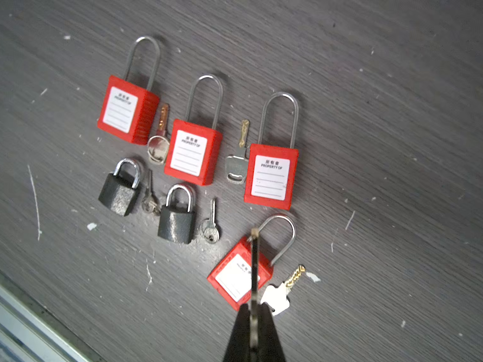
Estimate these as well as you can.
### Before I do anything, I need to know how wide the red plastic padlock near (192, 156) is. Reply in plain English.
Looks like 4.1 cm.

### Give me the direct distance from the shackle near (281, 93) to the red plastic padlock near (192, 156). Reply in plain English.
Best guess: 8.8 cm.

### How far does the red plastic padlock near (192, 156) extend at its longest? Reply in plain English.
9.3 cm or so.

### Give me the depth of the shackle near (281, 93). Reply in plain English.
The camera is 17.4 cm from the shackle near (281, 93).

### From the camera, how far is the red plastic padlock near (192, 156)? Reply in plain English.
18.0 cm or so.

